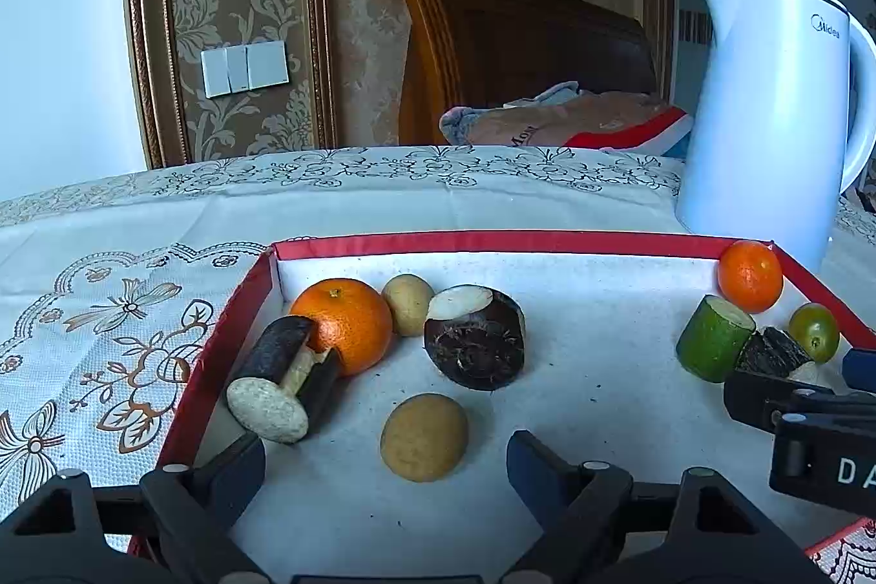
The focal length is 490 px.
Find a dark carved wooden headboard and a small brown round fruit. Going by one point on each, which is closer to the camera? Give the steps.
Dark carved wooden headboard: pixel (490, 40), depth ≈ 110.4 cm
Small brown round fruit: pixel (425, 431), depth ≈ 14.8 cm
Compare the depths: 14.8 < 110.4
Closer to the camera: small brown round fruit
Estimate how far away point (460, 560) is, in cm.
13.3
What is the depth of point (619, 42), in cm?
169.8
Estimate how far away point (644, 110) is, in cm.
134.2
